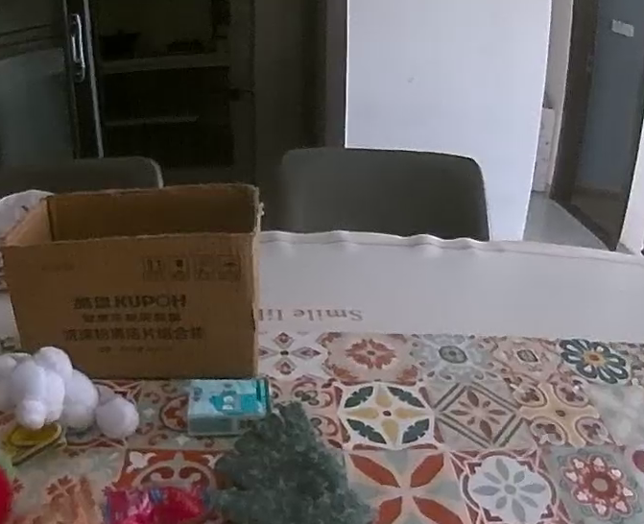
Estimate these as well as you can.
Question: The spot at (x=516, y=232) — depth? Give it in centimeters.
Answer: 185.9 centimeters

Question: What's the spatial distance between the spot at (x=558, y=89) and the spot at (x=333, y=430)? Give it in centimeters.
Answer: 380.2 centimeters

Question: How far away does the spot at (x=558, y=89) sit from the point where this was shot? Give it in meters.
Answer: 3.674 meters

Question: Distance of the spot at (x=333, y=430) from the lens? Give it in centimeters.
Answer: 49.8 centimeters

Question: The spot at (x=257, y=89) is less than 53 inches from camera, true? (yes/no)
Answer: No

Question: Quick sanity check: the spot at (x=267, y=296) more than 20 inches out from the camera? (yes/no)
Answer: Yes

